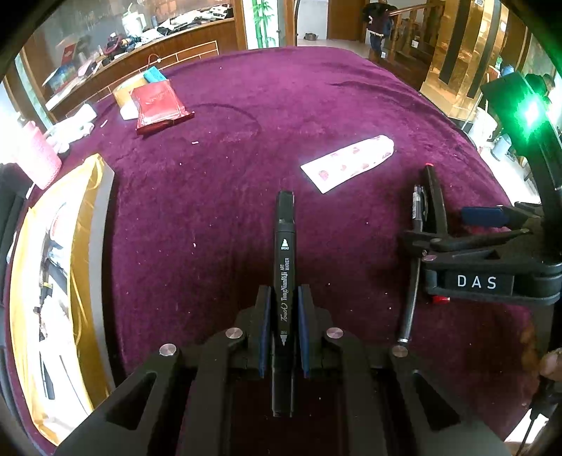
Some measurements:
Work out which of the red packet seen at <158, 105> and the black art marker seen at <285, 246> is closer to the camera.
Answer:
black art marker
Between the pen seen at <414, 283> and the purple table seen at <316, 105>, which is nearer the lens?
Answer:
pen
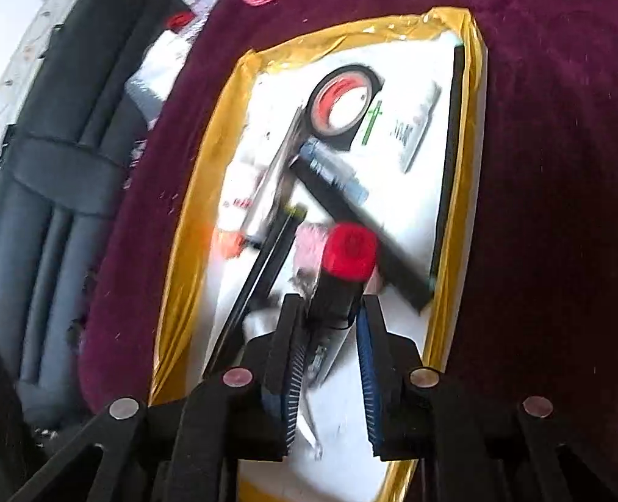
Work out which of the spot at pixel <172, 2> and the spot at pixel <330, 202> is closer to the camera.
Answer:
spot at pixel <330, 202>
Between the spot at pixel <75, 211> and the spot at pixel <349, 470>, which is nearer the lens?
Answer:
spot at pixel <349, 470>
